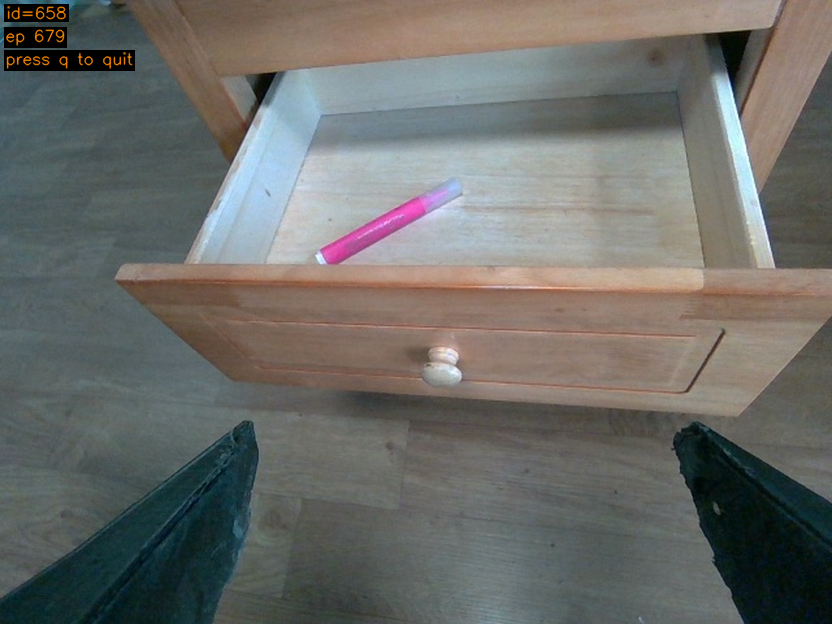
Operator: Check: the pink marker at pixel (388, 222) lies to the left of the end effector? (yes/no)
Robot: yes
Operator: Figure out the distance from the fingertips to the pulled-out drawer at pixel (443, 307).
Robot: ~0.175 metres
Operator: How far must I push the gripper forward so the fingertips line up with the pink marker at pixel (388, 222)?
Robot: ~0.324 metres
